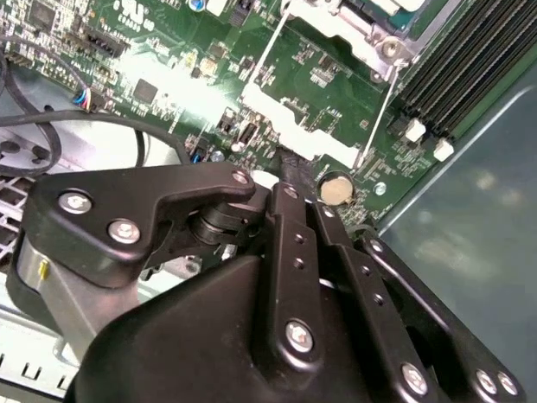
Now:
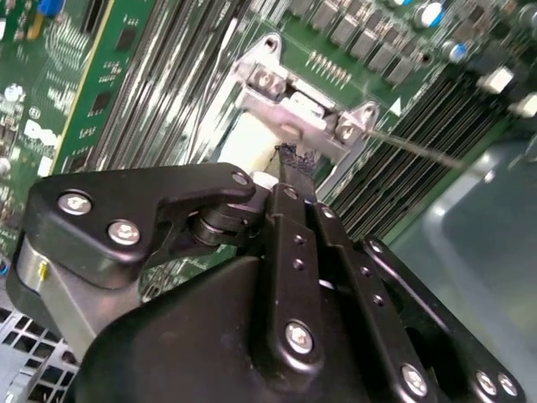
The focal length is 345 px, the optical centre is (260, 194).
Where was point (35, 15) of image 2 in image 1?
out of view
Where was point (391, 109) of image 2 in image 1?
out of view
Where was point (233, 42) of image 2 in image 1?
out of view
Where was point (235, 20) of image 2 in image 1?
out of view
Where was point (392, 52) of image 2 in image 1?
out of view
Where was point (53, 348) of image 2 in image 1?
hidden
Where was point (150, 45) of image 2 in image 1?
out of view
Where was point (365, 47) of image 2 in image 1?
out of view
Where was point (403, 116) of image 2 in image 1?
out of view
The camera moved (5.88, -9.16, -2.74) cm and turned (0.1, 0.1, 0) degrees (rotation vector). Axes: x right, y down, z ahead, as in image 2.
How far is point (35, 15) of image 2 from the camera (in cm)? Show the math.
In image 1: out of view, so can't triangulate
Estimated depth ≈ 13.7 cm
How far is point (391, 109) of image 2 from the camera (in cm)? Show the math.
In image 1: out of view, so can't triangulate
Estimated depth ≈ 16.2 cm
